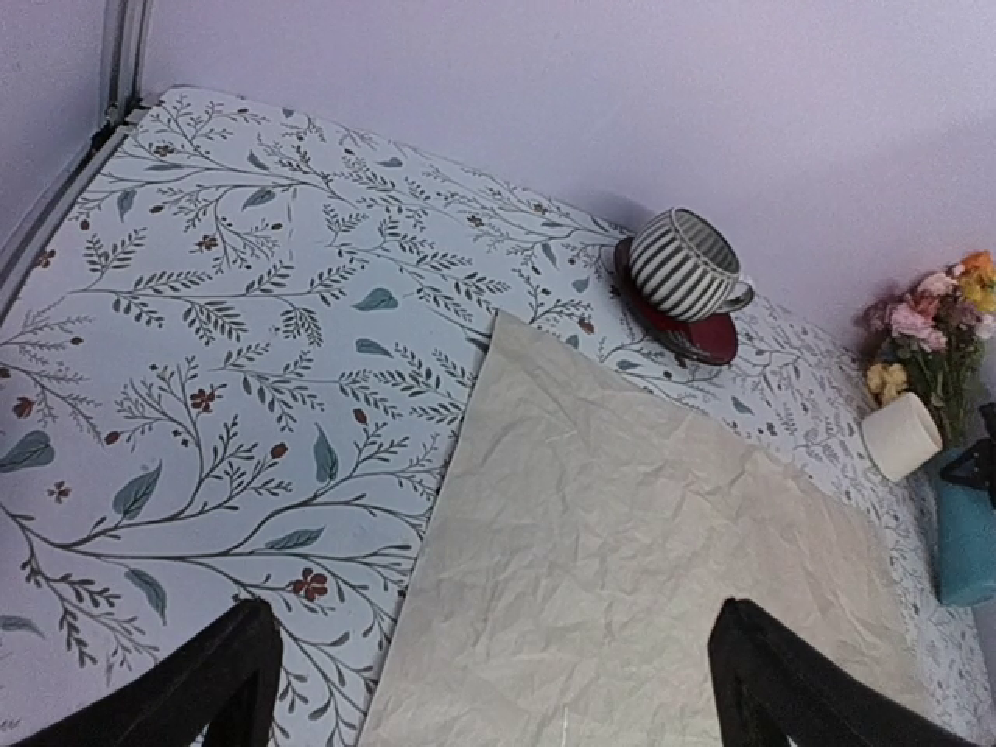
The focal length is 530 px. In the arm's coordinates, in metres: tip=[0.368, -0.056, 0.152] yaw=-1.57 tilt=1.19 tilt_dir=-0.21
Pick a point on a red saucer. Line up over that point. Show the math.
Red saucer: pixel (707, 341)
Going straight down, the gripper lands at: (339, 681)
Error right in the picture ≈ 0.292 m
Error up in the picture ≈ 0.301 m
Picture right, in the arm's axes = (cos(yaw), sin(yaw)) = (cos(-1.57), sin(-1.57)) = (0.001, -1.000)
Picture up, in the arm's axes = (-sin(yaw), cos(yaw)) = (1.000, 0.001)
Move = error right × picture right + error up × picture up = 0.292 × (0.001, -1.000) + 0.301 × (1.000, 0.001) = (0.301, -0.292) m
Target = tip + move = (0.368, -0.056) + (0.301, -0.292) = (0.669, -0.348) m
Distance to move = √(0.301² + (-0.292)²) = 0.419 m
Already lined up (within 0.02 m)? 0.419 ≥ 0.02, so no
